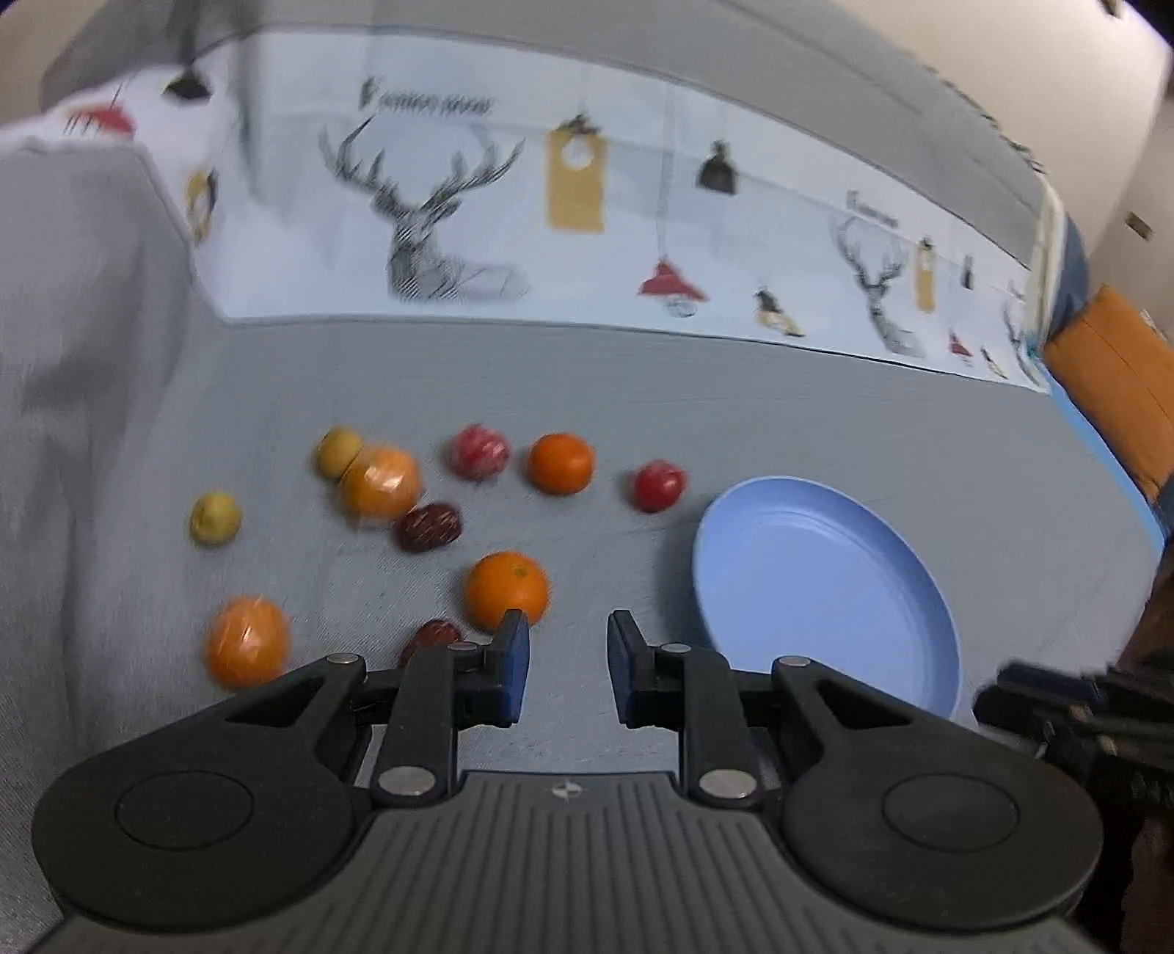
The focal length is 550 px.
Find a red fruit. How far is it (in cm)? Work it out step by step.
Location: (658, 488)
Edge pixels: (645, 511), (670, 462)
Apparent size = sqrt((670 - 645)^2 + (511 - 462)^2) = 55 px
Physical size: about 3.3 cm
Distance = focal length * physical size / apparent size = 550 * 3.3 / 55 = 33.0 cm
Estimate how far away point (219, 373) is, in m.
0.301
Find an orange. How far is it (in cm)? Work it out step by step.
Location: (507, 581)
Edge pixels: (465, 598), (547, 582)
Apparent size = sqrt((547 - 465)^2 + (598 - 582)^2) = 84 px
Physical size: about 3.8 cm
Distance = focal length * physical size / apparent size = 550 * 3.8 / 84 = 24.9 cm
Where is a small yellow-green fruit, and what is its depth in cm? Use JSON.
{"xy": [213, 525], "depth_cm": 22.2}
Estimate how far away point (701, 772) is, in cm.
6.2
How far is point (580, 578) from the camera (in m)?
0.285
